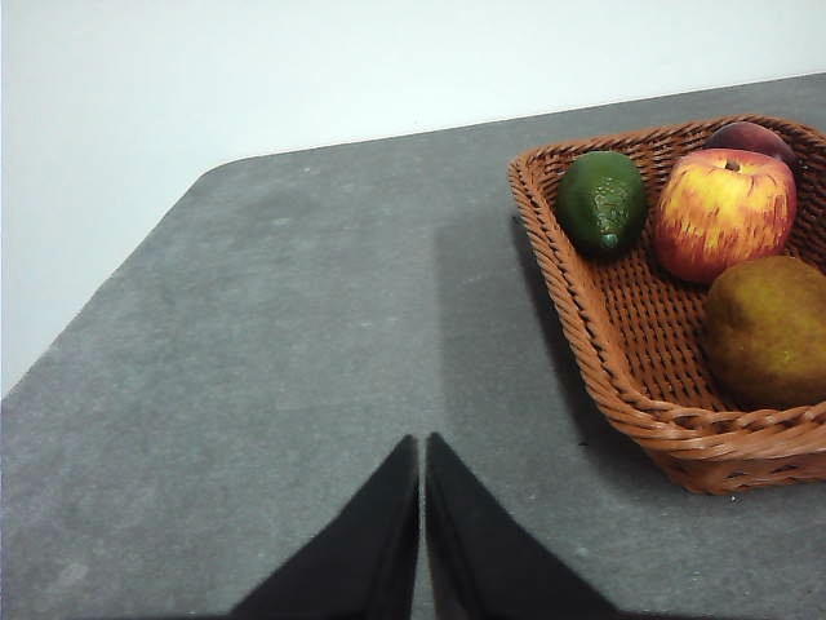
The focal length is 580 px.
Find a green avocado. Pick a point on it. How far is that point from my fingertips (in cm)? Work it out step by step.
Where the fingertips would meet: pixel (427, 451), depth ≈ 12.3 cm
Green avocado: pixel (600, 207), depth ≈ 35.0 cm
Ahead = object depth - fingertip depth = 35.0 - 12.3 = 22.7 cm
Right of the fingertips ≈ 10.5 cm
Down from the fingertips ≈ -9.1 cm
Distance = √(ahead² + right² + down²) = √(22.7² + 10.5² + (-9.1)²) = 26.6 cm
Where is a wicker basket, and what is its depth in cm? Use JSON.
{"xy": [633, 319], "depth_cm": 32.4}
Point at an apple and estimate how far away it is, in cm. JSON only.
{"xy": [727, 206], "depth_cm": 29.7}
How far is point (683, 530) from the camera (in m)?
0.225
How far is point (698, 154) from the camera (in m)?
0.325
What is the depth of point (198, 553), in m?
0.249
